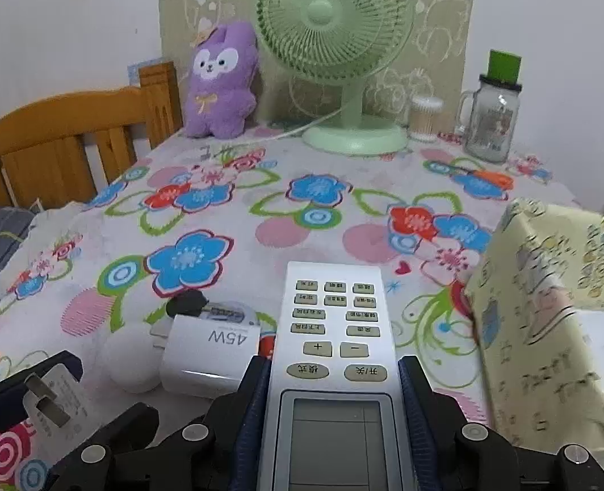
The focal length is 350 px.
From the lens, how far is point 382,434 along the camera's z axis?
0.289 ft

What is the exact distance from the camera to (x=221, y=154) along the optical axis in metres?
0.526

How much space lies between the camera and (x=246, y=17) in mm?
555

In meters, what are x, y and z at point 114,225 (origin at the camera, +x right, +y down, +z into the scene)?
(-0.224, -0.028, 0.374)

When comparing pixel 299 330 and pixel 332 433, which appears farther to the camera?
pixel 299 330

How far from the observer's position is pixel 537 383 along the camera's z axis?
124 mm

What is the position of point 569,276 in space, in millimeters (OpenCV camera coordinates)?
(196, 18, 203)

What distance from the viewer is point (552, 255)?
0.199 m

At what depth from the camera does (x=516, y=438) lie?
130mm

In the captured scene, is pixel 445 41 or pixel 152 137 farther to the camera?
pixel 152 137

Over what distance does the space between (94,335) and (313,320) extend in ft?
0.690

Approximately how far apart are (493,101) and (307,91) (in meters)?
0.340

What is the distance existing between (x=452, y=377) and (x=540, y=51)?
2.125ft

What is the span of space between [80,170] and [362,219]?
78.2cm

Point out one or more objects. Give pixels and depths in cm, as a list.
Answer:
- remote (335, 399): 9.9 cm

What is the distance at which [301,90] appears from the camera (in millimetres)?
629

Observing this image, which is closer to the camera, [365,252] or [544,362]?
[544,362]

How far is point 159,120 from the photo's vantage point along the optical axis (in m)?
0.654
